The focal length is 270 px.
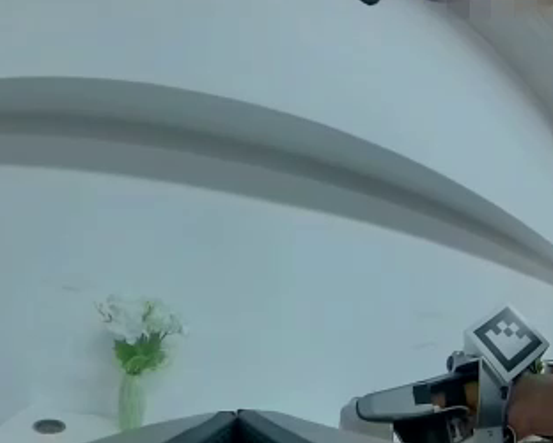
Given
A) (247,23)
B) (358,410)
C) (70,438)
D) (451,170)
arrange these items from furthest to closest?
(451,170) → (247,23) → (70,438) → (358,410)

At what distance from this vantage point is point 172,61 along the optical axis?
582mm

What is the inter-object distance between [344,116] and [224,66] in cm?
33.2

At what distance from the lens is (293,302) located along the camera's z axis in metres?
0.683

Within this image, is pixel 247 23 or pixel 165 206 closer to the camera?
pixel 165 206

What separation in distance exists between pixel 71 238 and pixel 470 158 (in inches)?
52.62

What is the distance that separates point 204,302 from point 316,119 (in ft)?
1.735

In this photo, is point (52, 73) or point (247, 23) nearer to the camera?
point (52, 73)

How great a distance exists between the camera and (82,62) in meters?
0.501

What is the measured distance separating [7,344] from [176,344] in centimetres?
41.7

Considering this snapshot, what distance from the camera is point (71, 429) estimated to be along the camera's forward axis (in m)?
0.332

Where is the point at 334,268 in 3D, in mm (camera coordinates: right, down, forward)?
(167, 132, 760)

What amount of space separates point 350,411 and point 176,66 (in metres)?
0.732

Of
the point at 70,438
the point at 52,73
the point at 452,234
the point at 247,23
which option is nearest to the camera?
the point at 70,438

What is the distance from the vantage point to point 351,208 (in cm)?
84.8

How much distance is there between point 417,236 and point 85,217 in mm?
1040

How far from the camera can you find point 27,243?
0.480 metres

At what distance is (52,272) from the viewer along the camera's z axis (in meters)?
0.486

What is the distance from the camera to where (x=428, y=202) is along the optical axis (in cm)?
101.1

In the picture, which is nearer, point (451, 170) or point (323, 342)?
point (323, 342)

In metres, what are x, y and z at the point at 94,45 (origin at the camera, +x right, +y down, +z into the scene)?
(-0.419, -0.454, 0.526)

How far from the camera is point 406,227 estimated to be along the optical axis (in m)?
0.923

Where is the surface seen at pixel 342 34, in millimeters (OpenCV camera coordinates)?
(238, -650, 864)
